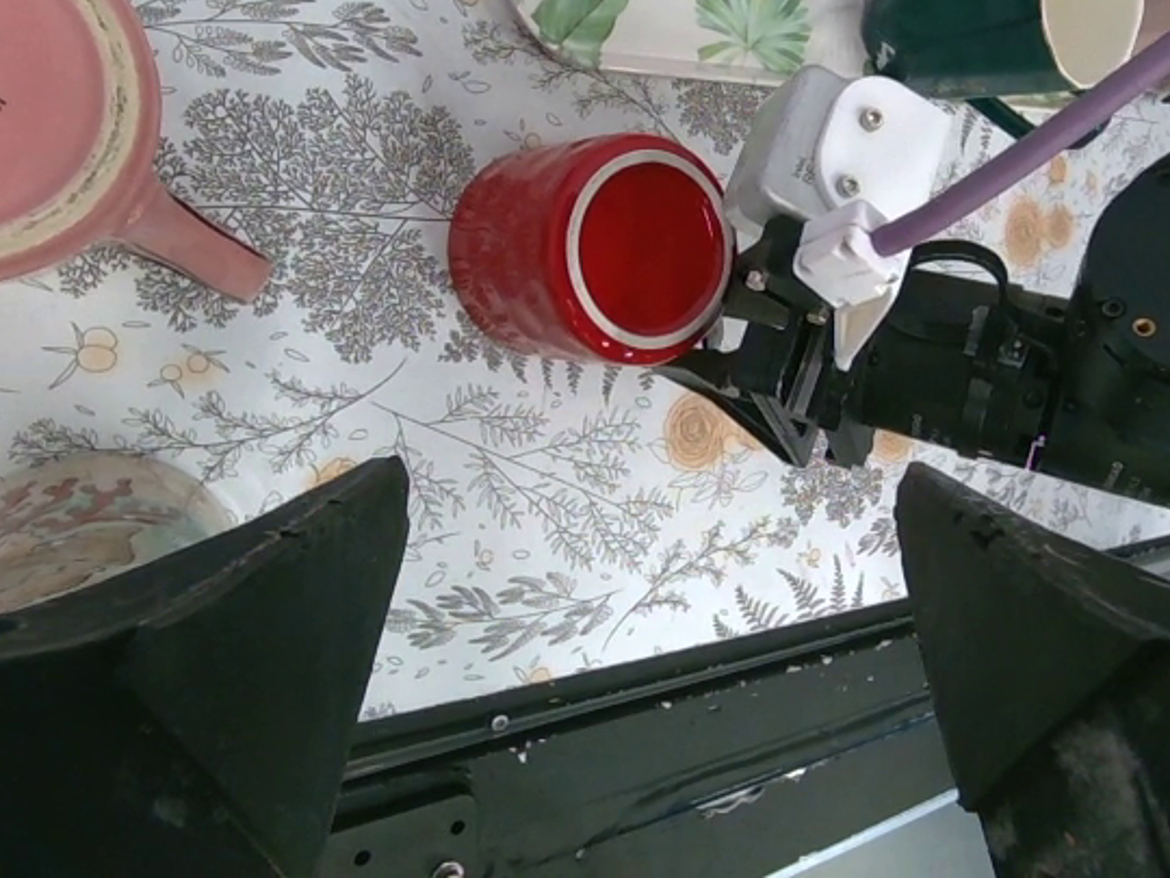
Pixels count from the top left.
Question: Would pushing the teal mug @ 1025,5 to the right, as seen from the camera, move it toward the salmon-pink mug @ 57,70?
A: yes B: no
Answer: B

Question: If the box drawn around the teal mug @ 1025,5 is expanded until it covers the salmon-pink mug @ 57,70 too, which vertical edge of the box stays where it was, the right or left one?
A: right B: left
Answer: A

